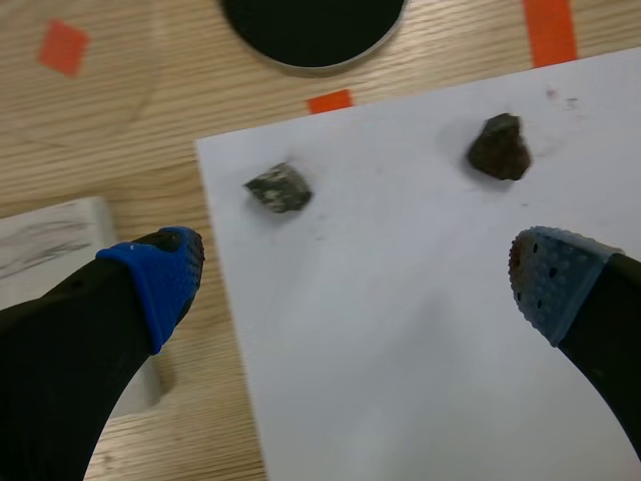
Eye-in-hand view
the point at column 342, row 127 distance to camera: 179 mm
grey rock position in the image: column 277, row 186
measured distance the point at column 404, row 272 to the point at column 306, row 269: 45 mm
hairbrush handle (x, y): not in this picture
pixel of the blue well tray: no blue well tray in this image
